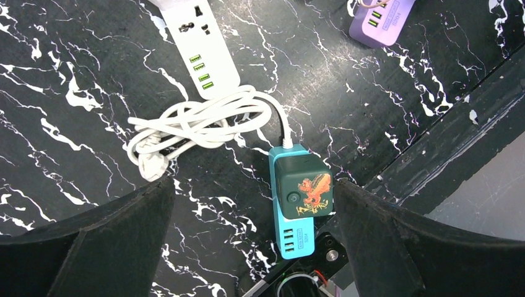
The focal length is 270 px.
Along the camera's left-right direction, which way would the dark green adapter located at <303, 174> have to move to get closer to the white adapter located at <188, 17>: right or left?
left
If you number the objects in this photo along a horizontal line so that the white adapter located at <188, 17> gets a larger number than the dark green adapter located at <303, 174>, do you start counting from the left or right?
right
